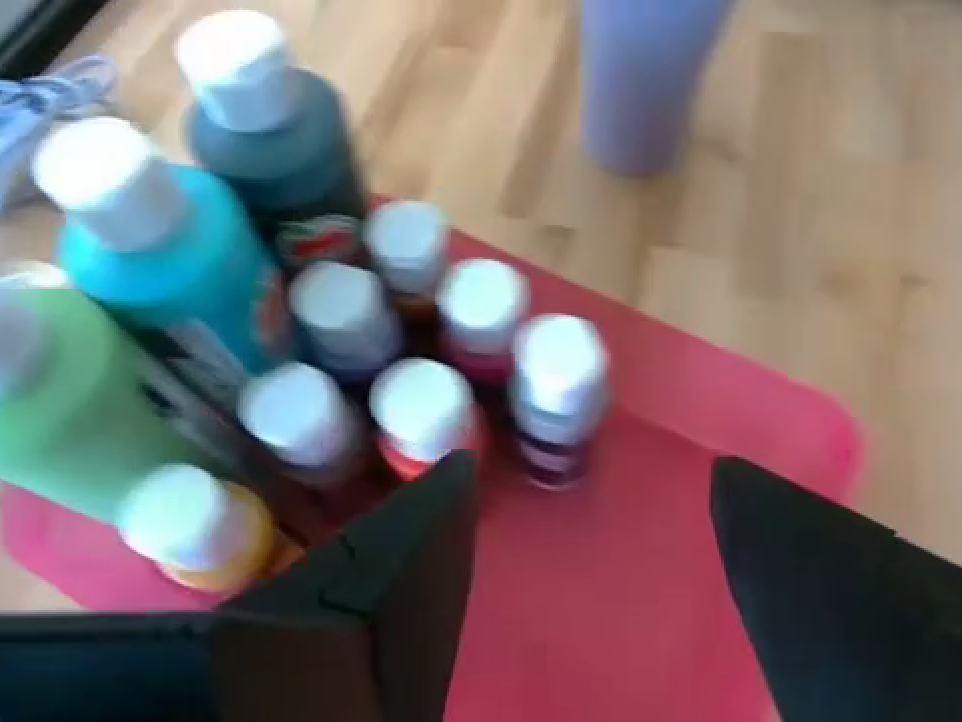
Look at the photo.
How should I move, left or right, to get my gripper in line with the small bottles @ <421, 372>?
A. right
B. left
B

